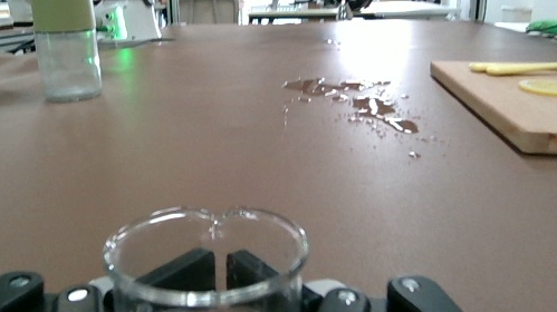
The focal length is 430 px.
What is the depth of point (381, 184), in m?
0.27
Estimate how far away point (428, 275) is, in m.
0.18
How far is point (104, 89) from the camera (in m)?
0.58
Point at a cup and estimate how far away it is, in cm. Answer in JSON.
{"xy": [209, 282], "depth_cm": 12.7}
